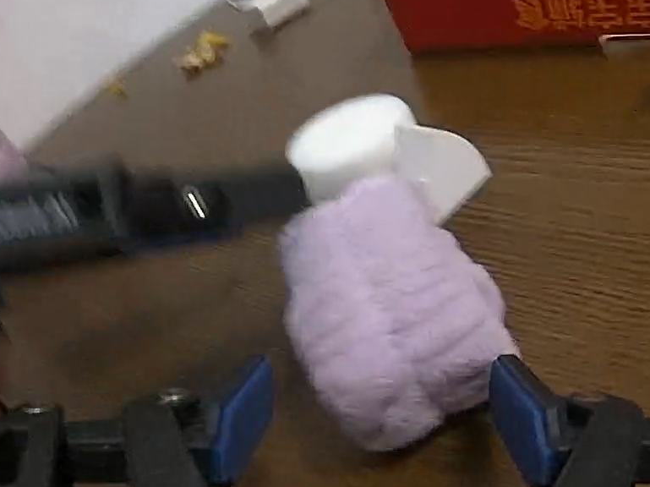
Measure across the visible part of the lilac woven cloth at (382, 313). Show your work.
True size ~ 5.4 cm
Endpoints: (301, 361), (472, 261)
Apparent size = sqrt((472 - 301)**2 + (361 - 261)**2) = 198 px
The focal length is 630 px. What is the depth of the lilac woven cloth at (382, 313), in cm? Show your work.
Depth = focal length * true size / apparent size = 630 * 5.4 / 198 = 17.2 cm
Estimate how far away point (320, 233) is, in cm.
17.9
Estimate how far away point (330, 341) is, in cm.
15.6
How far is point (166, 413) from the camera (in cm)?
9.4
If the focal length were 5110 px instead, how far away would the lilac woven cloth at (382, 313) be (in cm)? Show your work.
Depth = focal length * true size / apparent size = 5110 * 5.4 / 198 = 139.4 cm
